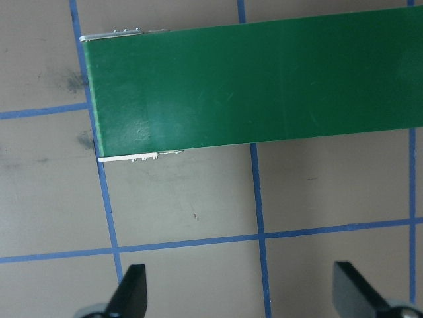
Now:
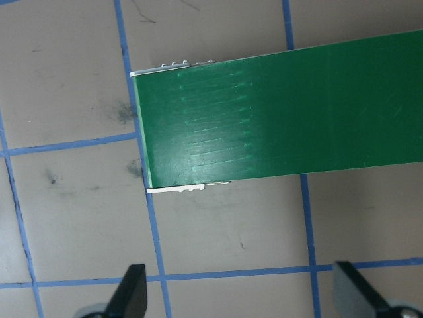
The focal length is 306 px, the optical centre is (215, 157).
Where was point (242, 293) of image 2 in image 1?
[194, 262]
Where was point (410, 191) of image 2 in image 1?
[349, 163]
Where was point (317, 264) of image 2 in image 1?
[265, 231]
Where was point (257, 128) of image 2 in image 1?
[209, 98]
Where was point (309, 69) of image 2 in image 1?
[259, 42]
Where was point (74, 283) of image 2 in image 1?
[21, 260]
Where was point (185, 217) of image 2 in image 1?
[138, 189]
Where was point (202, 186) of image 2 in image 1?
[155, 155]
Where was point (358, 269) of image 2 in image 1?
[302, 235]
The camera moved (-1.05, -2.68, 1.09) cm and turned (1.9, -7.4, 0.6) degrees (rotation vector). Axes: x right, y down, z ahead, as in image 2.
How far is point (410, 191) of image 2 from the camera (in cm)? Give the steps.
In image 1: (349, 163)
Lens distortion: small
With the camera's turn undone = (349, 163) rotated by (-1.9, 7.4, -0.6) degrees = (400, 172)
Shift in y = 172 - 191 = -19 px
Pixels from centre = 172 - 157 = 15 px
Depth = (focal length * move down - pixels from centre * move ahead) / shift = (306 * (-2.68) - 15 * 1.09) / (-19) = (-820.08 - 16.35) / (-19) = -836.43 / (-19) = 44.0 cm
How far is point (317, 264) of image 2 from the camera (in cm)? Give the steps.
In image 1: (265, 231)
Lens distortion: small
With the camera's turn undone = (265, 231) rotated by (-1.9, 7.4, -0.6) degrees = (308, 244)
Shift in y = 244 - 264 = -20 px
Pixels from centre = 244 - 157 = 87 px
Depth = (focal length * move down - pixels from centre * move ahead) / shift = (306 * (-2.68) - 87 * 1.09) / (-20) = (-820.08 - 94.83) / (-20) = -914.91 / (-20) = 45.7 cm
